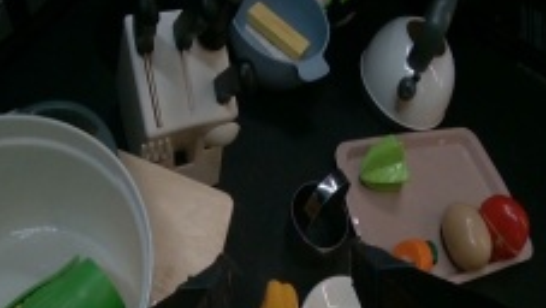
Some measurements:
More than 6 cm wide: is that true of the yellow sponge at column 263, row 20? No
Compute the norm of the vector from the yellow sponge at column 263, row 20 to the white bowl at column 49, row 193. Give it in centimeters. 31.8 cm
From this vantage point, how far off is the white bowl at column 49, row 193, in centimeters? 25.6 cm
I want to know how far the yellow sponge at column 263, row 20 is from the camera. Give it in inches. 19.1 in
